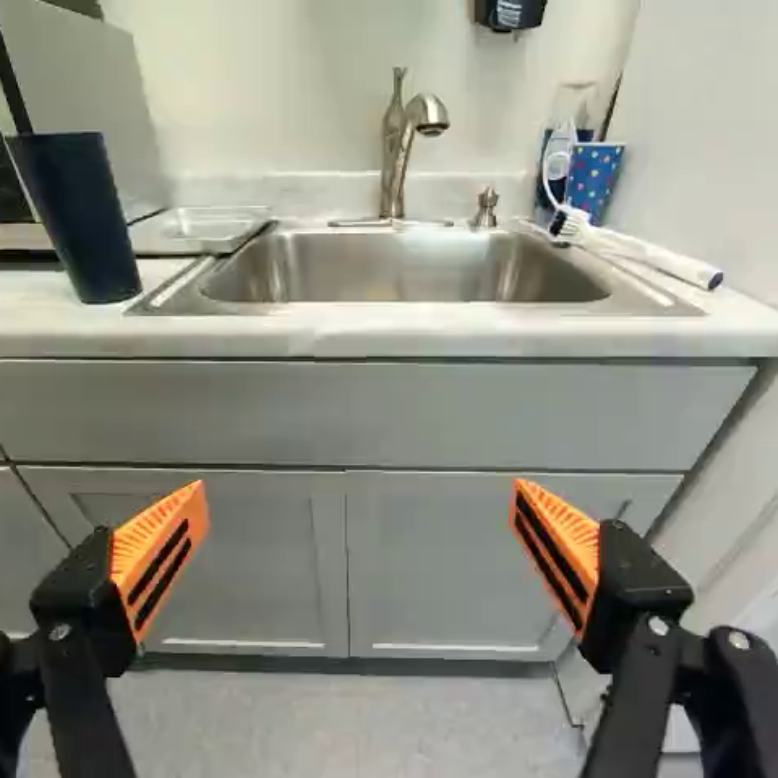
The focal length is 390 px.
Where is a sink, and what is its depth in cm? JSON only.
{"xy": [406, 281], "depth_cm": 81.6}
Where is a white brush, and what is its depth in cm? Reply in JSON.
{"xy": [649, 258], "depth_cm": 55.4}
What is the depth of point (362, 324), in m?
0.403
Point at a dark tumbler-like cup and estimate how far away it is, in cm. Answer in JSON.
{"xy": [83, 219], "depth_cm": 40.2}
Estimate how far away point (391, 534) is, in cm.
60.0
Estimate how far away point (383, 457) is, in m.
0.505
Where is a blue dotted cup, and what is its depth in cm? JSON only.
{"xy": [595, 180], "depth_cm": 69.1}
